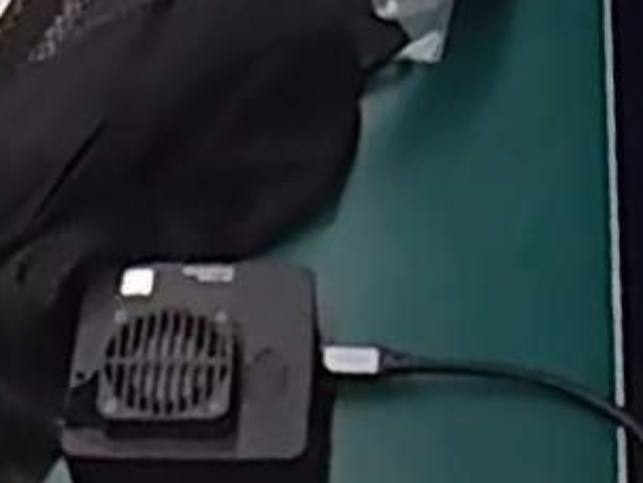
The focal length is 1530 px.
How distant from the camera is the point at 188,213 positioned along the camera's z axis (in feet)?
1.74

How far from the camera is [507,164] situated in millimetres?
570

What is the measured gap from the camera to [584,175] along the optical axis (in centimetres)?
55.5

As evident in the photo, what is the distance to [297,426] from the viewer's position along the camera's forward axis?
0.47 meters

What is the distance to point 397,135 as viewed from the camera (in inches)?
23.07

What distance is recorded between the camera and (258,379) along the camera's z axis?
48.9 centimetres

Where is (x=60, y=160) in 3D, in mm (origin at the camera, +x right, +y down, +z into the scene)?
(-84, -26, 495)

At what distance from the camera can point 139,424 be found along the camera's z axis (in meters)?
0.47

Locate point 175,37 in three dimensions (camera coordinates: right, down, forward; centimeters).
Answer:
(-5.0, -7.0, 51.9)

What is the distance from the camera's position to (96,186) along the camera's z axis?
0.50 m

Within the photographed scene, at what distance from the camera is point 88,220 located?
0.50 meters

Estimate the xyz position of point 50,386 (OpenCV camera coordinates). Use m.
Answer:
(-0.086, 0.046, 0.493)
